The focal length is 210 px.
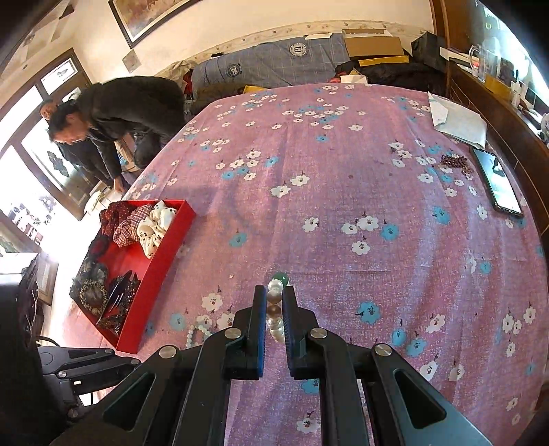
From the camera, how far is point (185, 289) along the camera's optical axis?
24.9 centimetres

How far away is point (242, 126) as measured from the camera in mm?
459

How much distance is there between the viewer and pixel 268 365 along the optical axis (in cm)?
17.7

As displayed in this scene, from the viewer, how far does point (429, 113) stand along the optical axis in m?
0.33

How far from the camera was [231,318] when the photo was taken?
0.21 meters

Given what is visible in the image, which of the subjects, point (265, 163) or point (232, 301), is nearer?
point (232, 301)

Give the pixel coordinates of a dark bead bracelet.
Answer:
(453, 161)

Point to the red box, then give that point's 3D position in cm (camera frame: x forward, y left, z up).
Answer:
[161, 271], at (26.2, 15.1, -4.8)

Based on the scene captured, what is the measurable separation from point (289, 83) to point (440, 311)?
164.2 centimetres

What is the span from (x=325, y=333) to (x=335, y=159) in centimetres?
29.3

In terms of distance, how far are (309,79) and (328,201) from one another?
1.44 metres

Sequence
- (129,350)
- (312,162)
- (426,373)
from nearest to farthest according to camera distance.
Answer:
1. (426,373)
2. (129,350)
3. (312,162)

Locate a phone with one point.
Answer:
[499, 185]

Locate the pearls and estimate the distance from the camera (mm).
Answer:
(275,309), 125 mm

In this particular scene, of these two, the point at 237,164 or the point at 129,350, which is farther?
the point at 237,164

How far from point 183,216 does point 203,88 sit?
187.5cm

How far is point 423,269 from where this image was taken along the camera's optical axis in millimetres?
182

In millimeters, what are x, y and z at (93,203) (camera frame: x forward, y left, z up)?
(1785, 2064, 383)

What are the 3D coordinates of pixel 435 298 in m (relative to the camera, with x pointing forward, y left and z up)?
(0.160, -0.169, -0.064)

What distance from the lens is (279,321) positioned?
0.406ft

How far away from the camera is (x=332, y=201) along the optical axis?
26.5cm
